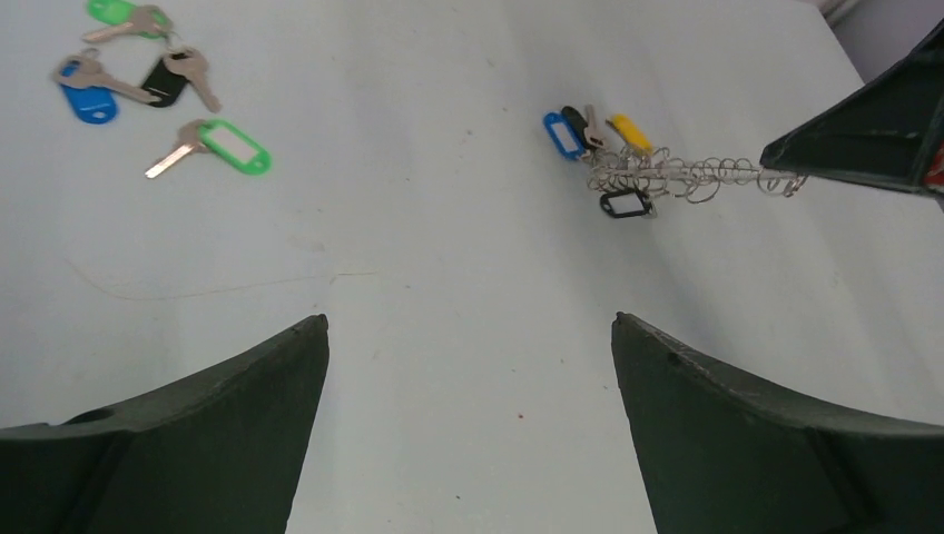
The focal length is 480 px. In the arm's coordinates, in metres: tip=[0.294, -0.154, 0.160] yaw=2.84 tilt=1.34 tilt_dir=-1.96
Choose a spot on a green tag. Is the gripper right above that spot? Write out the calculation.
Green tag: at (227, 141)
Where the gripper would land: (387, 410)
Offset right in the image ~ -0.117 m
Offset up in the image ~ 0.161 m
Image right, in the arm's axes = (cos(yaw), sin(yaw)) = (cos(2.84), sin(2.84)) = (-0.955, 0.297)
Image up, in the arm's axes = (-sin(yaw), cos(yaw)) = (-0.297, -0.955)
Move = offset right * image right + offset up * image up = -0.117 * (-0.955, 0.297) + 0.161 * (-0.297, -0.955) = (0.064, -0.189) m
New position = tip + move = (0.294, -0.154) + (0.064, -0.189) = (0.358, -0.343) m
Length of the move = sqrt(0.064**2 + (-0.189)**2) = 0.200 m
Lined up (within 0.02 m)? 0.200 >= 0.02, so no
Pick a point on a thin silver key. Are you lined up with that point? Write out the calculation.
Thin silver key: at (188, 145)
Where the gripper would land: (387, 410)
Offset right in the image ~ -0.139 m
Offset up in the image ~ 0.154 m
Image right, in the arm's axes = (cos(yaw), sin(yaw)) = (cos(2.84), sin(2.84)) = (-0.955, 0.297)
Image up, in the arm's axes = (-sin(yaw), cos(yaw)) = (-0.297, -0.955)
Move = offset right * image right + offset up * image up = -0.139 * (-0.955, 0.297) + 0.154 * (-0.297, -0.955) = (0.087, -0.188) m
New position = tip + move = (0.294, -0.154) + (0.087, -0.188) = (0.381, -0.342) m
Length of the move = sqrt(0.087**2 + (-0.188)**2) = 0.207 m
Lined up (within 0.02 m)? 0.207 >= 0.02, so no
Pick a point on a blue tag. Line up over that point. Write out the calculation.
Blue tag: at (568, 144)
Where the gripper would land: (387, 410)
Offset right in the image ~ 0.137 m
Offset up in the image ~ 0.228 m
Image right, in the arm's axes = (cos(yaw), sin(yaw)) = (cos(2.84), sin(2.84)) = (-0.955, 0.297)
Image up, in the arm's axes = (-sin(yaw), cos(yaw)) = (-0.297, -0.955)
Move = offset right * image right + offset up * image up = 0.137 * (-0.955, 0.297) + 0.228 * (-0.297, -0.955) = (-0.199, -0.177) m
New position = tip + move = (0.294, -0.154) + (-0.199, -0.177) = (0.095, -0.331) m
Length of the move = sqrt((-0.199)**2 + (-0.177)**2) = 0.266 m
Lined up before the move (within 0.02 m)? 0.266 >= 0.02, so no
